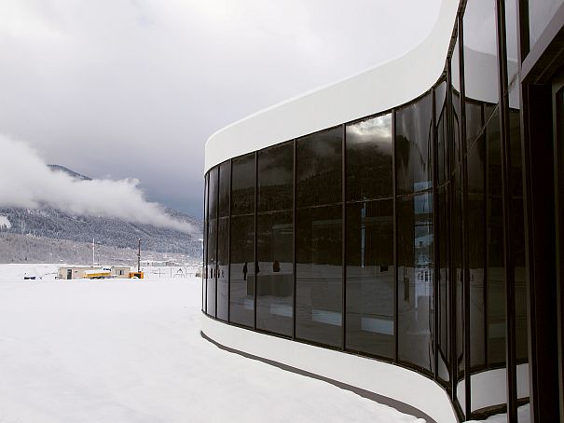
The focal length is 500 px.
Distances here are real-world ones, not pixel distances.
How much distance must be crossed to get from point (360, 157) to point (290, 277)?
3.42 m

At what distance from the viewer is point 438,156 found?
26.5ft

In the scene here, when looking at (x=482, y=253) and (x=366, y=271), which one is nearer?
(x=482, y=253)

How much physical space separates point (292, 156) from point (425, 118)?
4.21 metres

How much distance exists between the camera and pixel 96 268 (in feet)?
228

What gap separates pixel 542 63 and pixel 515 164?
930 millimetres

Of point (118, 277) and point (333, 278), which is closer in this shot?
point (333, 278)

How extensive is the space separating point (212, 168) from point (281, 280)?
211 inches

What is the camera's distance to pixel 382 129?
9695 millimetres

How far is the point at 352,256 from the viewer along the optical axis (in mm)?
10195

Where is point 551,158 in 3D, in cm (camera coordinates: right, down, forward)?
(178, -35, 332)

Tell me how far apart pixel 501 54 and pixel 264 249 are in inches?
368

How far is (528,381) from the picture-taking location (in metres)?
3.58

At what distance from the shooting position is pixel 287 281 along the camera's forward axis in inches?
471

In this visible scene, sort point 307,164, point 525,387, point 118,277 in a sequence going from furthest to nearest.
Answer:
point 118,277 → point 307,164 → point 525,387

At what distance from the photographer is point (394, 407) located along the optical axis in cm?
861

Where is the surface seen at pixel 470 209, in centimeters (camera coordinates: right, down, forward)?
(211, -3, 566)

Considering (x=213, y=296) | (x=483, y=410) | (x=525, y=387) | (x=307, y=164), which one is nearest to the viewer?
(x=525, y=387)

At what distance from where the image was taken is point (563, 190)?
3.14m

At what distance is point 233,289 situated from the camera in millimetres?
14008

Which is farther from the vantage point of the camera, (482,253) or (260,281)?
(260,281)

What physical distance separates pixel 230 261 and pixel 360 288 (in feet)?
17.8

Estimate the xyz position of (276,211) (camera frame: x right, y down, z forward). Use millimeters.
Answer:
(-139, -12, 12570)
